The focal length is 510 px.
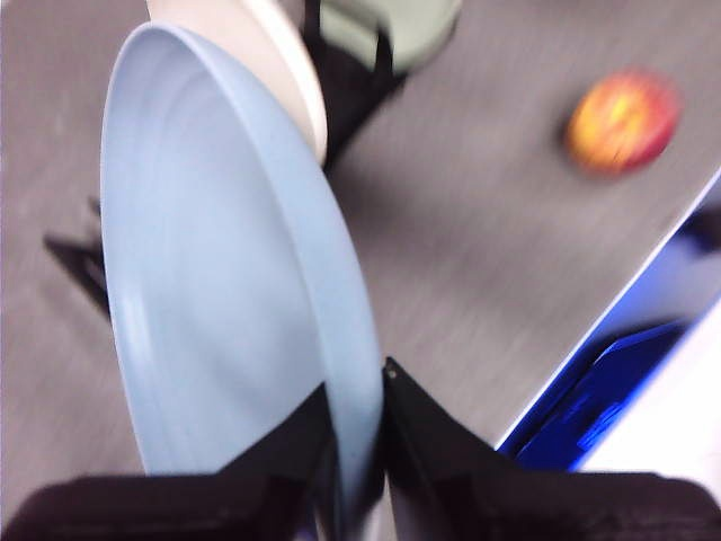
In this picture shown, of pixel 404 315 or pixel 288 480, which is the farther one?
pixel 404 315

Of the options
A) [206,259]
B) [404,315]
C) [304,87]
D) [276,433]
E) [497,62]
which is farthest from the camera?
[497,62]

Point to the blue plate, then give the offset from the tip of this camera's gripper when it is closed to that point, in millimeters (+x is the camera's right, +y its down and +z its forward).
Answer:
[225,282], offset (-57, -22, 72)

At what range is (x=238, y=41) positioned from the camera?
36.8 cm

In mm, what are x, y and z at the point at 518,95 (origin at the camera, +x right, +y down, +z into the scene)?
(132, -156, 454)

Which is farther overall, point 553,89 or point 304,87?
point 553,89

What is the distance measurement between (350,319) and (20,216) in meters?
0.621

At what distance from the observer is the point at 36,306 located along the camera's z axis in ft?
1.781

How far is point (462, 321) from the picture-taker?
0.413m

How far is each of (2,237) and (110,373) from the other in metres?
0.229

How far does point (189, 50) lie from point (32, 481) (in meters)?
0.508

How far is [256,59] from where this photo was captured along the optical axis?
0.363m

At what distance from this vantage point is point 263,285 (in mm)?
186

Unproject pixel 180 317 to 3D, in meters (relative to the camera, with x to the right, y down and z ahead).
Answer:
(-0.086, 0.021, 0.234)

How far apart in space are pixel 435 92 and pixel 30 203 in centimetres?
46.4

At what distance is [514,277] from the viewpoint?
0.410m

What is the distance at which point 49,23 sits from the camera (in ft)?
2.132

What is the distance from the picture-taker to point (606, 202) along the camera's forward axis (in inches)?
16.00
